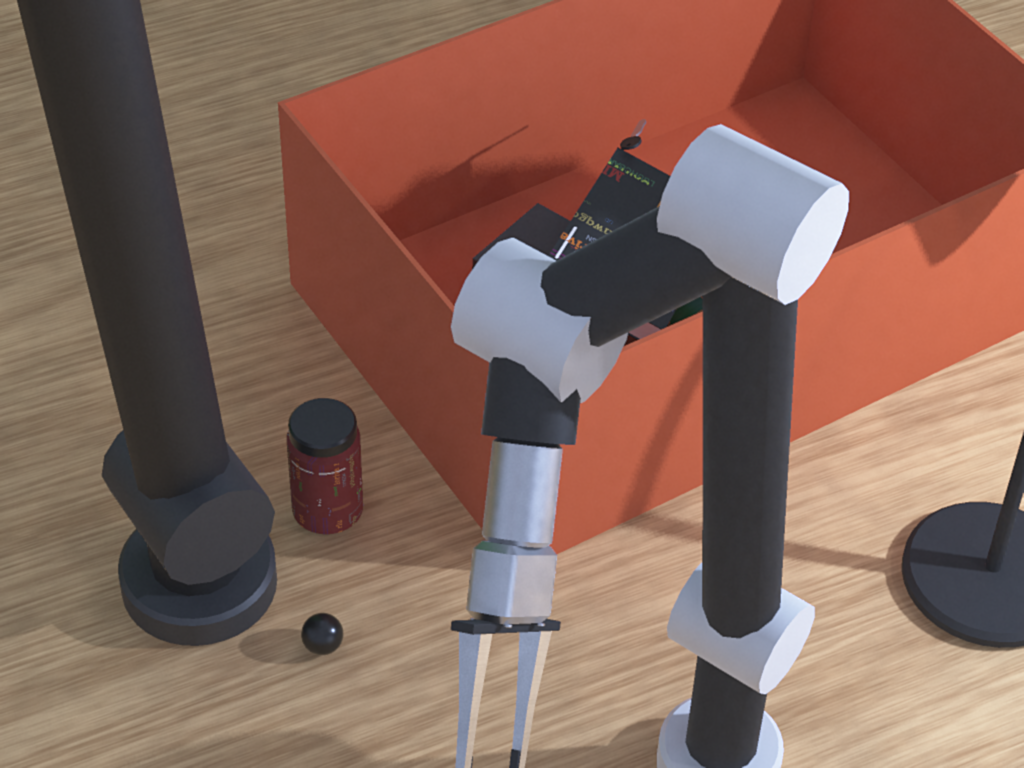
Input: If you measured from the camera, would the ball at pixel (x=322, y=634) or the point at (x=935, y=180) be closer?
Output: ball at pixel (x=322, y=634)
Input: If you measured from the camera, would the jar at pixel (x=325, y=466) or the point at (x=76, y=270) be closer?
Output: jar at pixel (x=325, y=466)
Input: I'm wondering how far the jar at pixel (x=325, y=466) is from the point at (x=115, y=425). In meters, please. Digits only.
Output: 0.25
Input: What's the depth to the point at (x=115, y=425), in meters? Digits only.
Output: 1.97
Input: Find the depth of the key at pixel (x=634, y=137). In meters, please. Digits only.
Output: 2.02
